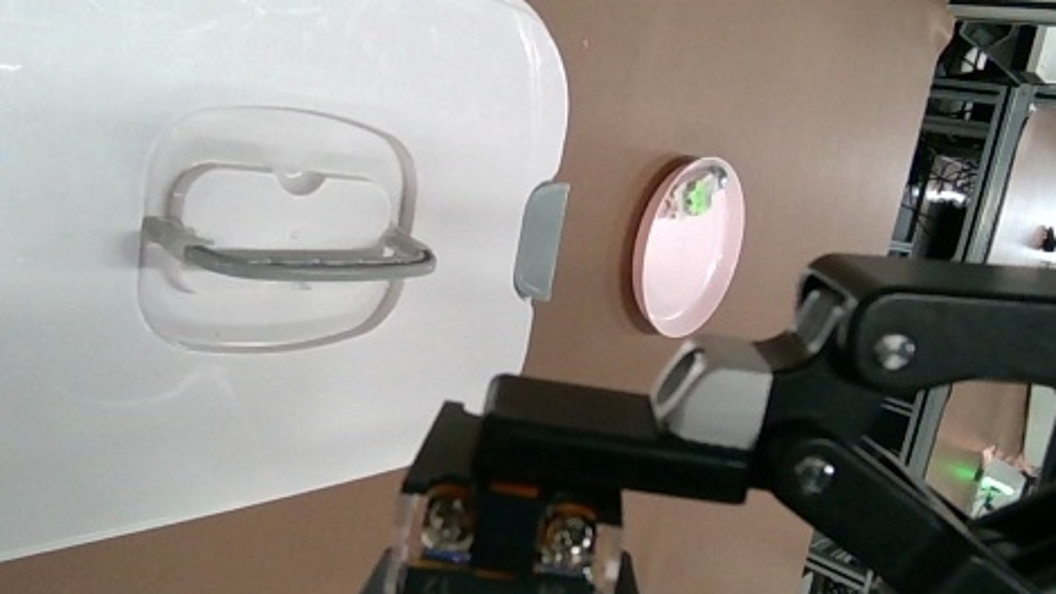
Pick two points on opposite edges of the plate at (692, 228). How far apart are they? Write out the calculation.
True size ≈ 18.2 cm
Edge pixels: (665, 334), (709, 157)
Size in the image = sqrt((709 - 665)^2 + (334 - 157)^2) = 182 px
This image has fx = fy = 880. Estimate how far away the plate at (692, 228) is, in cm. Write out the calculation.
Depth = focal length * true size / size in the image = 880 * 18.2 / 182 = 88.0 cm
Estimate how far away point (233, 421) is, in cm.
35.4
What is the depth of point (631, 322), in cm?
85.6
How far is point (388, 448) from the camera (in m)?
0.43
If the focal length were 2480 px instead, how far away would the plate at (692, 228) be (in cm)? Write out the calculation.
Depth = focal length * true size / size in the image = 2480 * 18.2 / 182 = 248.0 cm
